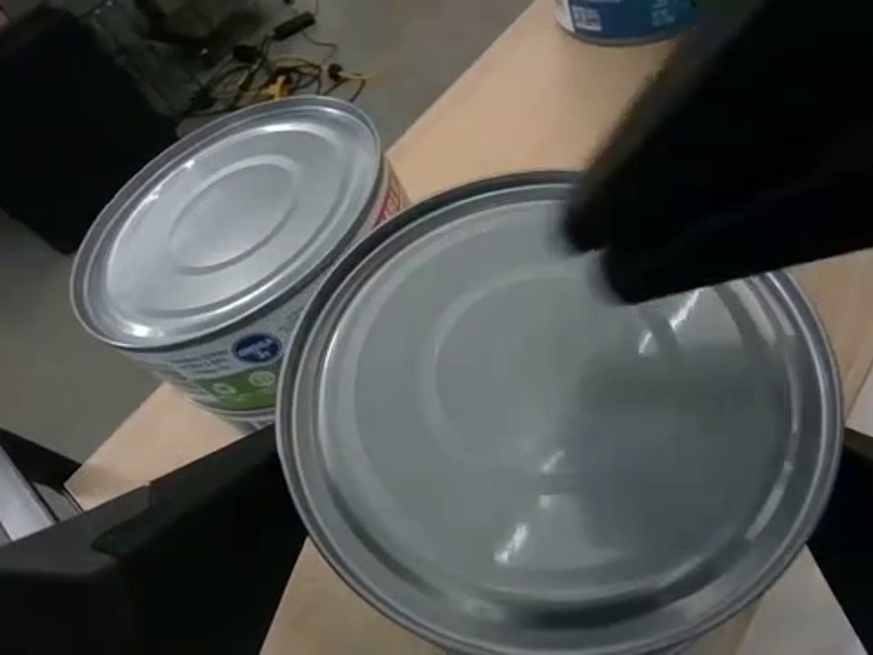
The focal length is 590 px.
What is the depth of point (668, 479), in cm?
7.9
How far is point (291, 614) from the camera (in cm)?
15.1
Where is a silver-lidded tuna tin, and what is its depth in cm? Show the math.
Pixel: (559, 452)
Edges: (306, 314), (799, 548)
Size in the image = sqrt((799 - 306)^2 + (548 - 314)^2) = 546 px
Physical size: about 7.7 cm
Depth = focal length * physical size / size in the image = 590 * 7.7 / 546 = 8.3 cm
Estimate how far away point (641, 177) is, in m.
0.049
